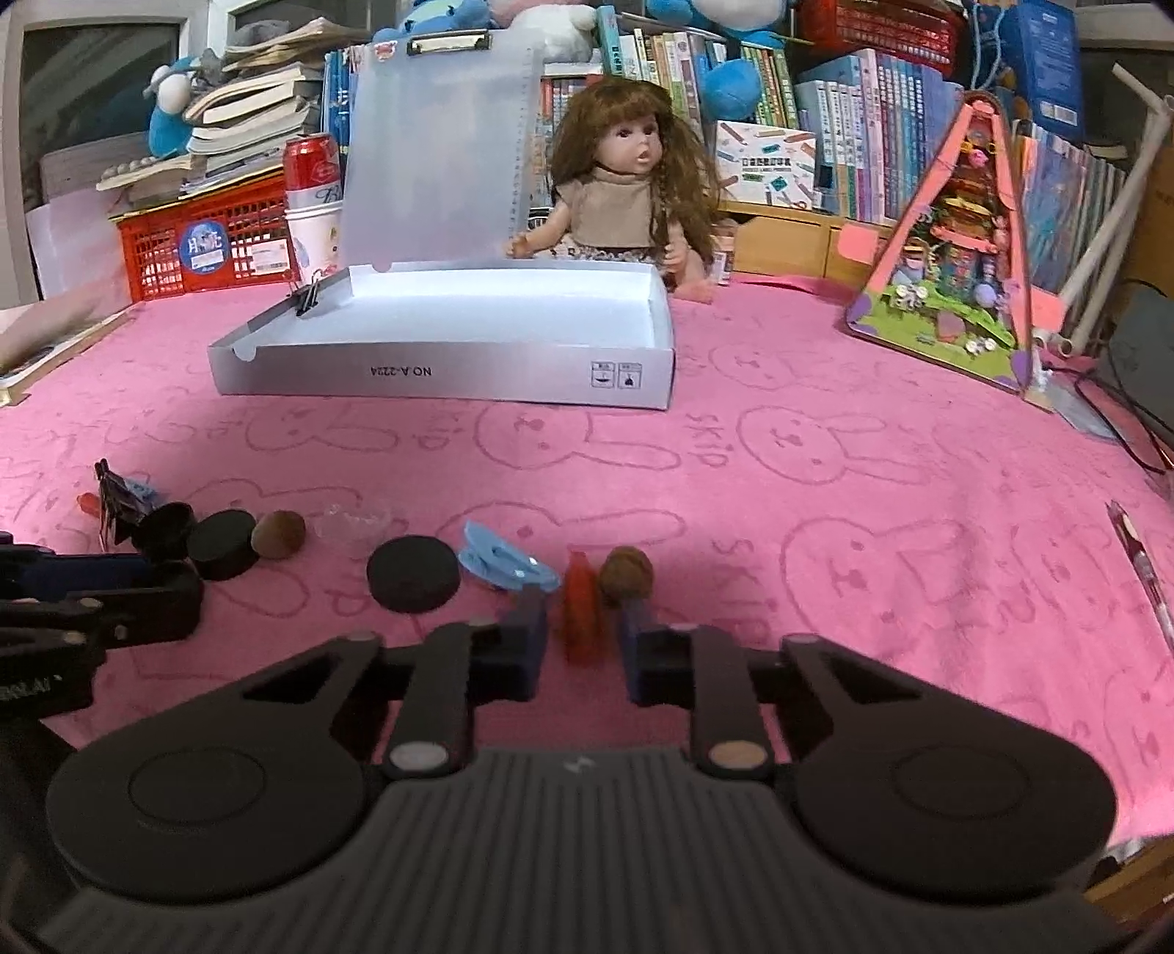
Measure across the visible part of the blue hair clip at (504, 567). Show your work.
Real span: about 1.5 cm
Edge pixels: (493, 586), (517, 548)
Span in pixels = sqrt((517 - 493)^2 + (586 - 548)^2) = 45 px
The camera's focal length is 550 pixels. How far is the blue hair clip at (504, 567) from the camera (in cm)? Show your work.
Depth = focal length * real span / span in pixels = 550 * 1.5 / 45 = 18.3 cm
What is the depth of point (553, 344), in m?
0.28
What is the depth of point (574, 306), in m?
0.44
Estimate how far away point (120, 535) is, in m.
0.17
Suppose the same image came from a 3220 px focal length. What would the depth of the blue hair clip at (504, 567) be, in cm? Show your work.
Depth = focal length * real span / span in pixels = 3220 * 1.5 / 45 = 107.3 cm
